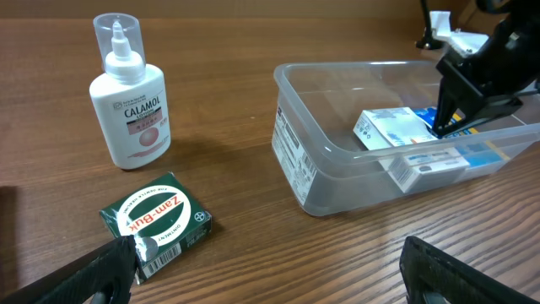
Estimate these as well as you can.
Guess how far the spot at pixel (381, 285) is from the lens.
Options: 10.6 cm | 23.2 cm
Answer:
23.2 cm
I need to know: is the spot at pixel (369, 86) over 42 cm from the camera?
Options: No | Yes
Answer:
No
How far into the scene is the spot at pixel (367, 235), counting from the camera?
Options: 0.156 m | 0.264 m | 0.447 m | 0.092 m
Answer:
0.264 m
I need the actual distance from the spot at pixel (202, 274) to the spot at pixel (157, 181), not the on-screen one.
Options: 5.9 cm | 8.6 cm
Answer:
8.6 cm
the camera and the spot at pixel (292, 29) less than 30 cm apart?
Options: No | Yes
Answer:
No
